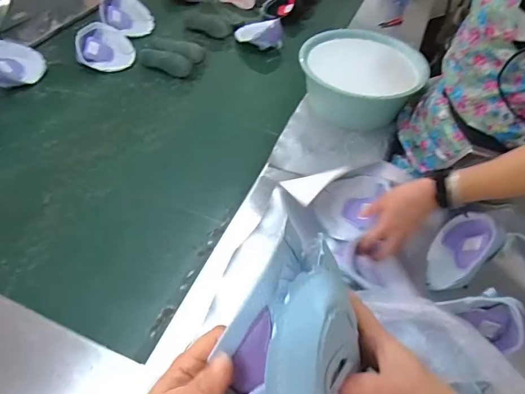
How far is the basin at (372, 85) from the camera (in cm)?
102.5
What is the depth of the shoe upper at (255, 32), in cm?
122.7
